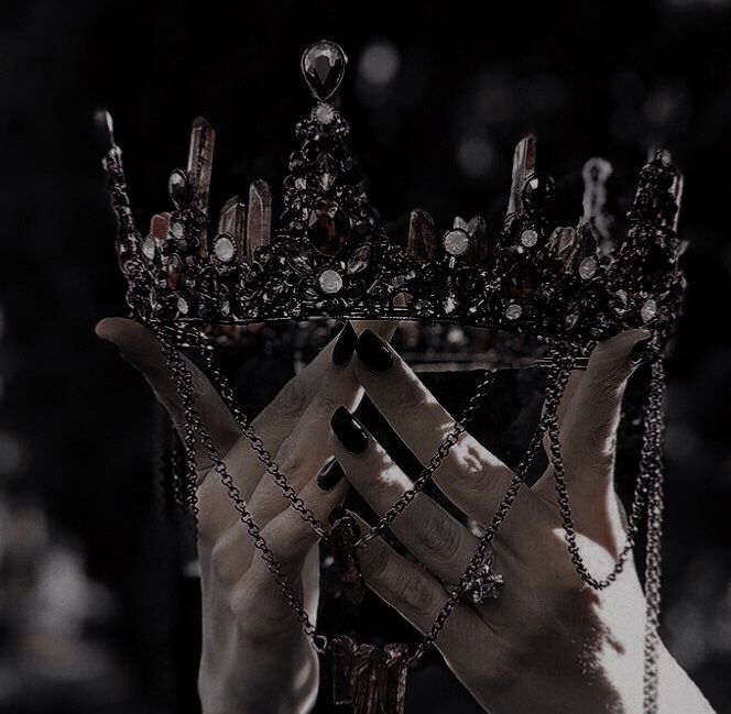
**Quick question, how long is the crown located at <393, 264> in inches?**
7.1

**Quick question, how long is the gemstone located at <324, 68> in inches?**
0.7

**How wide does the hand have to open to take the crown spike located at <200, 162> in inches?**
0.3

**Judging by the image, how wide do you think the gemstone located at <324, 68> is in inches?**
0.5

**The gemstone located at <324, 68> to the crown located at <393, 264>, how far in inches?**
2.6

